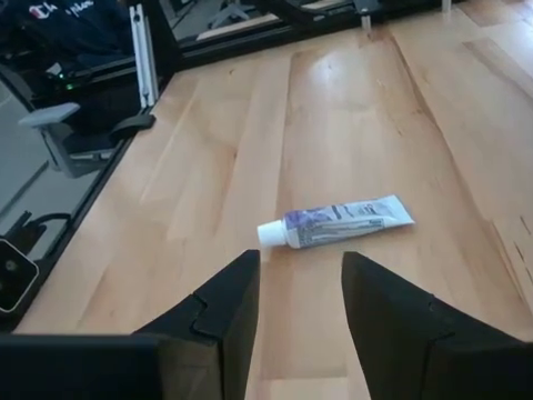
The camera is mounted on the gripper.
The white-capped toothpaste tube at (313, 227) lies at roughly 24.2 centimeters from the camera.
Edge to edge, the white-capped toothpaste tube at (313, 227) spans 2.4 centimeters.
The longest side of the white-capped toothpaste tube at (313, 227) is approximately 10.1 centimeters.
